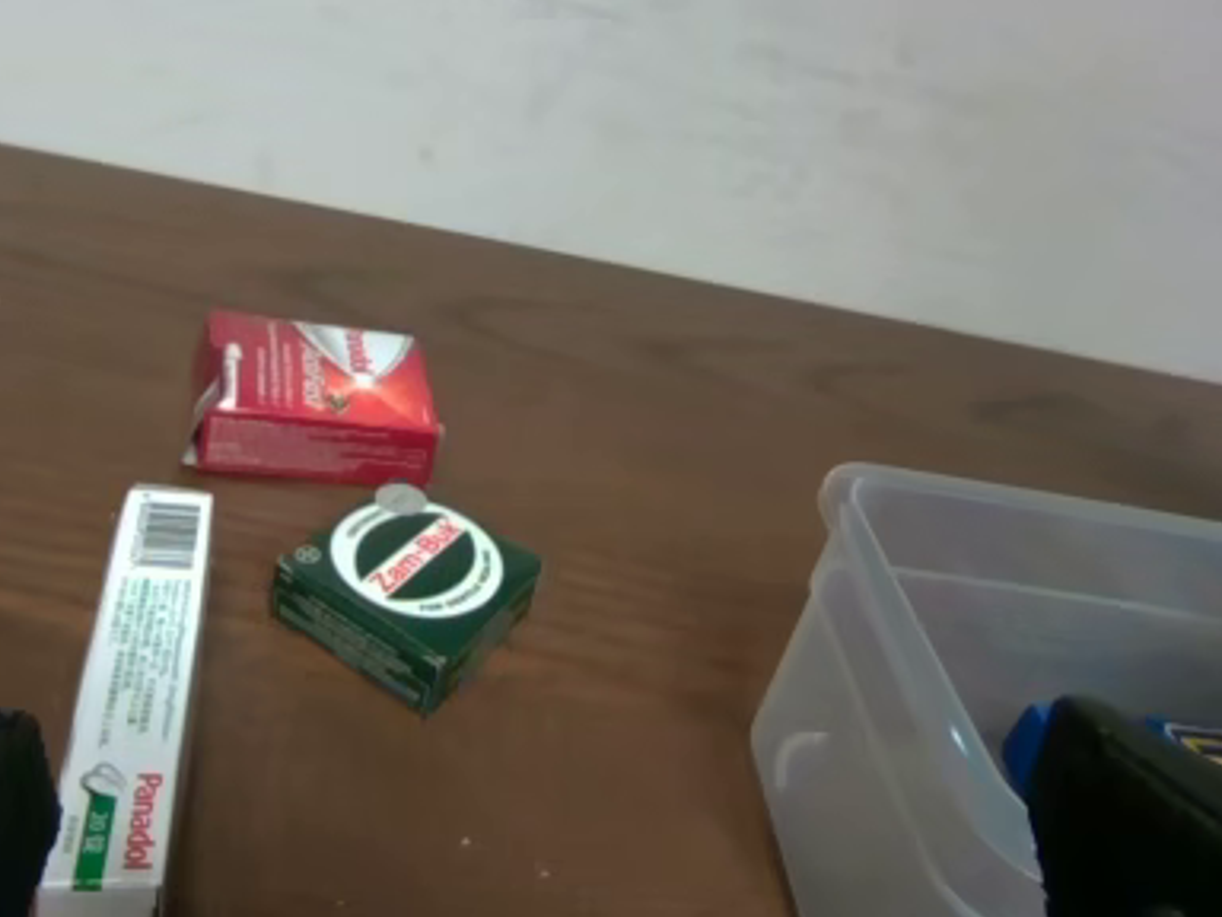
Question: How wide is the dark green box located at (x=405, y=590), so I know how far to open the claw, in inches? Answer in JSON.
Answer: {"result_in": 2.5}

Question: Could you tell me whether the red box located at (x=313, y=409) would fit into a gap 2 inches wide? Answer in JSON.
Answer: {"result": false}

